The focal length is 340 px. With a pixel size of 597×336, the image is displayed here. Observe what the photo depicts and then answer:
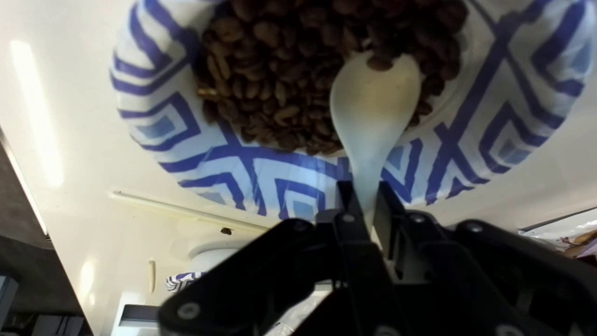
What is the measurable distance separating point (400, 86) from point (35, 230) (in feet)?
12.283

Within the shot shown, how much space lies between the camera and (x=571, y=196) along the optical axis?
240 millimetres

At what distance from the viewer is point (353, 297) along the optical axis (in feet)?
0.258

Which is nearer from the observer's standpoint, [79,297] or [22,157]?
[22,157]

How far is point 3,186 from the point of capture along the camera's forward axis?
7.325 ft

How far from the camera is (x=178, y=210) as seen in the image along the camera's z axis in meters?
0.272

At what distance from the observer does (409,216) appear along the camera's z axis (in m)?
0.128

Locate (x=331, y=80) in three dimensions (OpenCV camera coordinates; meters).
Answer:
(0.013, -0.038, 0.144)

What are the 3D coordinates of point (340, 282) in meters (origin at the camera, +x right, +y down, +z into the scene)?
(0.012, 0.035, 0.105)

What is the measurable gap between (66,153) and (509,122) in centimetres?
23.5

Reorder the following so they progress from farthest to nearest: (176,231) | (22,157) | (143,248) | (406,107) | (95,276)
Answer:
(95,276), (143,248), (176,231), (22,157), (406,107)

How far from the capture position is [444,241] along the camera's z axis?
4.15 inches

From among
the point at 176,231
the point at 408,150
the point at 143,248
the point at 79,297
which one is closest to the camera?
the point at 408,150

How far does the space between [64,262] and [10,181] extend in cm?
231.5

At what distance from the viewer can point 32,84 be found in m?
0.157

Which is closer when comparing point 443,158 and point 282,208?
point 443,158

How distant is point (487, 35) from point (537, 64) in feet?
0.063

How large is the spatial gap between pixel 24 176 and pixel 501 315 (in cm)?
28.0

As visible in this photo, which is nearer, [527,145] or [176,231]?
[527,145]

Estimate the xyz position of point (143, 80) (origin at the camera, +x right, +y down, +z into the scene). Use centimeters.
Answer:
(-5.6, -3.2, 12.3)

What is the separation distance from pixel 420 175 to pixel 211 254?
0.250m

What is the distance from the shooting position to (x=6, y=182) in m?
2.175

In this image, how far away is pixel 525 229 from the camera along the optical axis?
292 millimetres
